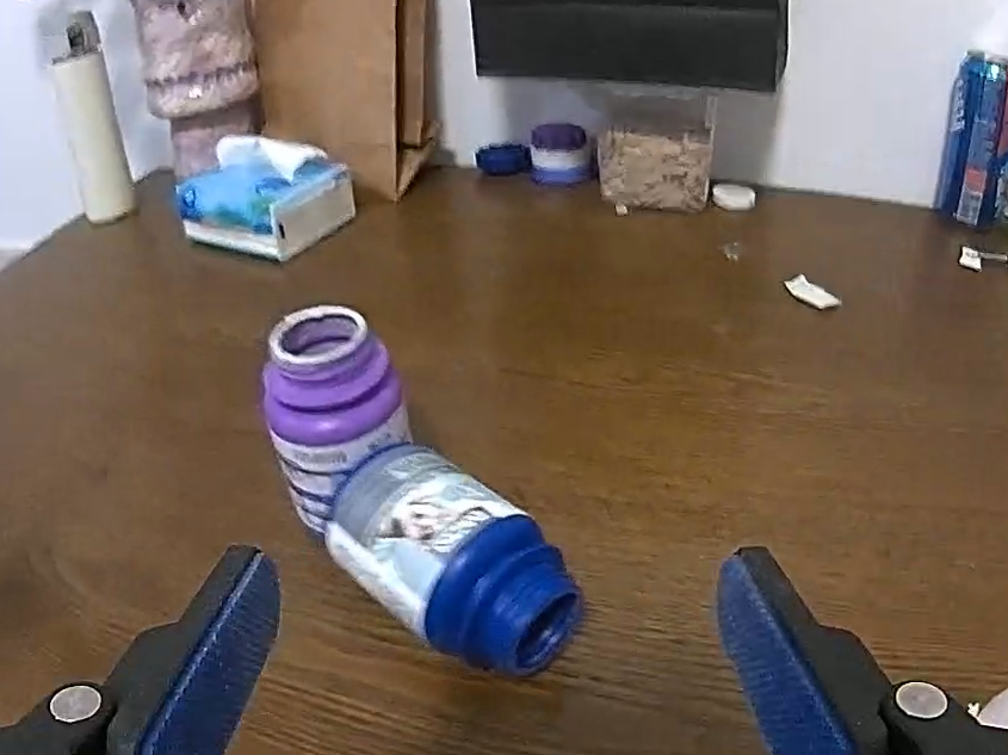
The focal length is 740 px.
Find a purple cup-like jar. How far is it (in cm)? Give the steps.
Position in the image: (338, 408)
Opposite edges: (269, 437), (403, 391)
Apparent size = √((403 - 269)² + (437 - 391)²) = 142 px
True size ≈ 6.1 cm
Distance from the camera = focal length · true size / apparent size = 740 · 6.1 / 142 = 31.8 cm
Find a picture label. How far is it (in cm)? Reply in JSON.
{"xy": [445, 539], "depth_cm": 25.5}
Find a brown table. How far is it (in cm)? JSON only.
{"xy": [749, 456], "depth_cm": 36.5}
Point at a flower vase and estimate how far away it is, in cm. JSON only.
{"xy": [195, 62], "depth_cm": 66.8}
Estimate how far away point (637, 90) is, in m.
0.588
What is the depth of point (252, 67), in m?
0.715
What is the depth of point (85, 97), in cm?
64.7
